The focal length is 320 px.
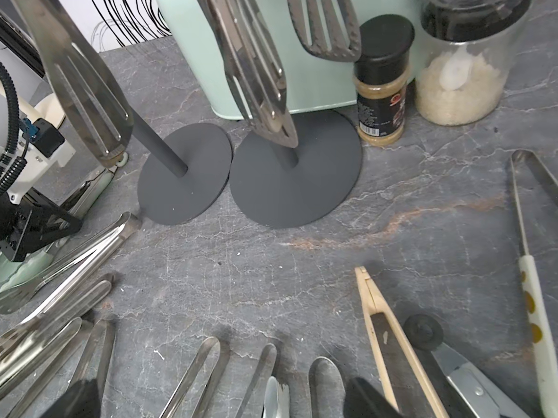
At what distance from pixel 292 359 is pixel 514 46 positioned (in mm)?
274

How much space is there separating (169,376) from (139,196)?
0.217 m

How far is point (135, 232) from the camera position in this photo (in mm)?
375

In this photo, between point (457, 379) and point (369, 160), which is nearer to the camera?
point (457, 379)

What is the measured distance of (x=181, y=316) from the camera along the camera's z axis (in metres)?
0.310

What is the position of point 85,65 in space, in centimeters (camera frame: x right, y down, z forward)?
(-9.3, -6.5, 13.9)

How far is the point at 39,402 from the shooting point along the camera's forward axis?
311mm

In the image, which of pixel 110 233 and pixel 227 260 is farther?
pixel 110 233

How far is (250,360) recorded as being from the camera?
273 millimetres

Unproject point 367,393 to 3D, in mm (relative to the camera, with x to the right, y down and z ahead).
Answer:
(22, 45, 89)

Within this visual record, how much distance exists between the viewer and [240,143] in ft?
1.239

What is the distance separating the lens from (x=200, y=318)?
0.993 feet

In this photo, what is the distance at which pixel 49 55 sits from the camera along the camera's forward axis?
11.9 centimetres

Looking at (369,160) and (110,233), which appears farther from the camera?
(110,233)

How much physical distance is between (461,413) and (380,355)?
2.10 inches

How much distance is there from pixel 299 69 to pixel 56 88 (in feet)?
0.730

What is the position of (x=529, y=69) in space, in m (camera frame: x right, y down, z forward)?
(0.208, -0.111, 0.319)

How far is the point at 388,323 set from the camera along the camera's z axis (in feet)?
0.822

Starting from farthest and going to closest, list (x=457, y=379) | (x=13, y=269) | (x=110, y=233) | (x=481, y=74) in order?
(x=13, y=269) > (x=110, y=233) > (x=481, y=74) > (x=457, y=379)

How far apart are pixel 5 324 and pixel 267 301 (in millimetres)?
381

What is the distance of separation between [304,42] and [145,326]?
0.940 feet

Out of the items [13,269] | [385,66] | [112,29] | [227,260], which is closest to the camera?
[385,66]

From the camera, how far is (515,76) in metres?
0.320
